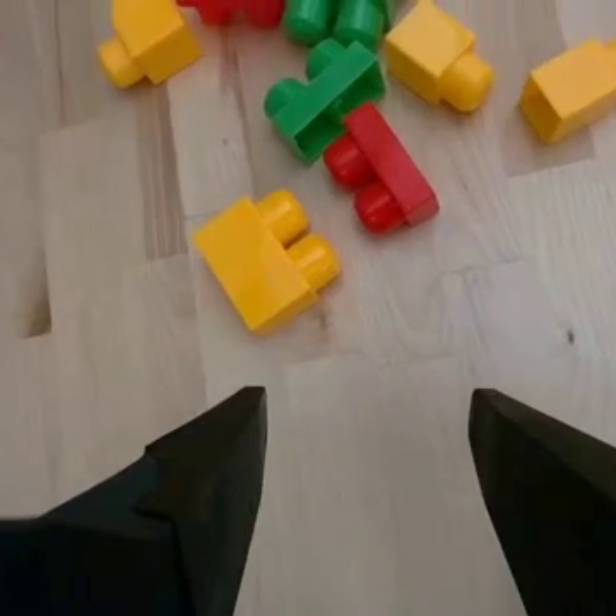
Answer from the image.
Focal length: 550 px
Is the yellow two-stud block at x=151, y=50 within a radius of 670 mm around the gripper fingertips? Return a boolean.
True

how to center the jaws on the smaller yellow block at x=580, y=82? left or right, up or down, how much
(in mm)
117 mm to the right, 66 mm up

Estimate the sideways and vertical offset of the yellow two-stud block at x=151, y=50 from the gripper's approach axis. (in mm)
112 mm to the left, 86 mm up

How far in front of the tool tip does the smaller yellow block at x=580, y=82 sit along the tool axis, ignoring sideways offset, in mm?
Around 199 mm

